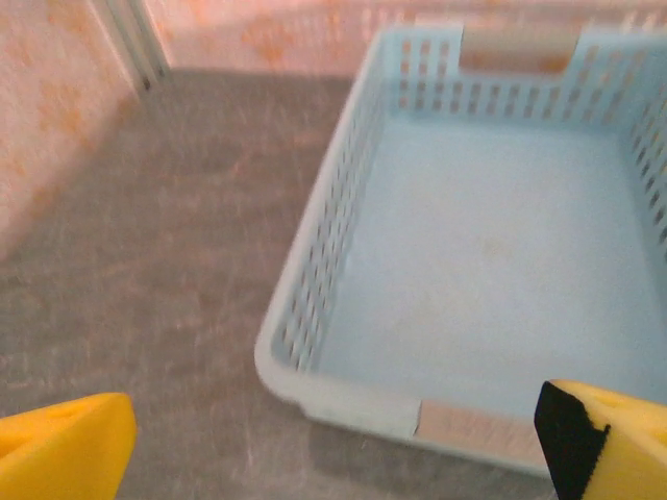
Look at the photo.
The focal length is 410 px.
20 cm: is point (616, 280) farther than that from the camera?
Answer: Yes.
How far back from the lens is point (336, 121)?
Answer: 38.4 cm.
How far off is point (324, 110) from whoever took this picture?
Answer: 39.7 cm.
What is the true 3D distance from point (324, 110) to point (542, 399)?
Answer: 35.3 cm.
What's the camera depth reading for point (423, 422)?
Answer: 13.8 cm.
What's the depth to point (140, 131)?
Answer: 40.1 cm.
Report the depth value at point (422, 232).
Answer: 29.1 cm.
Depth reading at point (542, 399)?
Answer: 9.1 cm.
